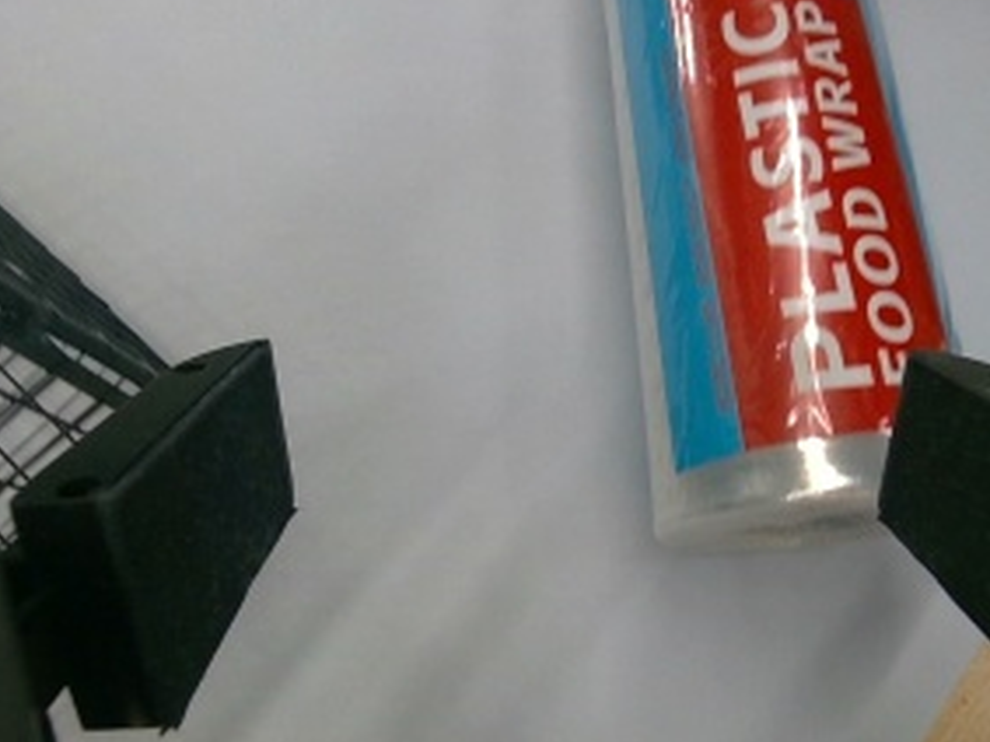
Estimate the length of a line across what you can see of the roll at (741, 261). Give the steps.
Physical size ≈ 5.2 cm
Edges: (633, 272), (926, 245)
Size in the image = √((926 - 633)² + (272 - 245)²) = 294 px
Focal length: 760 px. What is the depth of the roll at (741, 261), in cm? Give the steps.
Depth = focal length × physical size / size in the image = 760 × 5.2 / 294 = 13.4 cm
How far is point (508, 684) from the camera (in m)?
0.164
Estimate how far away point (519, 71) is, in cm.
21.4
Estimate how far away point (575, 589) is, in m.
0.171
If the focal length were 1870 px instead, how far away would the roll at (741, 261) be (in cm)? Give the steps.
Depth = focal length × physical size / size in the image = 1870 × 5.2 / 294 = 33.1 cm
